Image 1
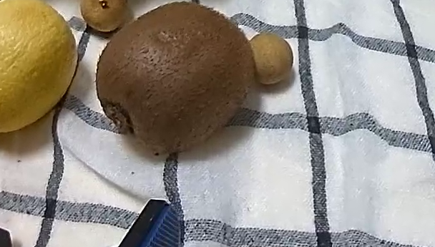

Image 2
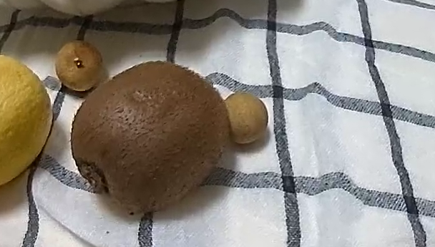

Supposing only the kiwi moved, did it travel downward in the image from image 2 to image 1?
no
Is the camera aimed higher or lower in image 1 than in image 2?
lower
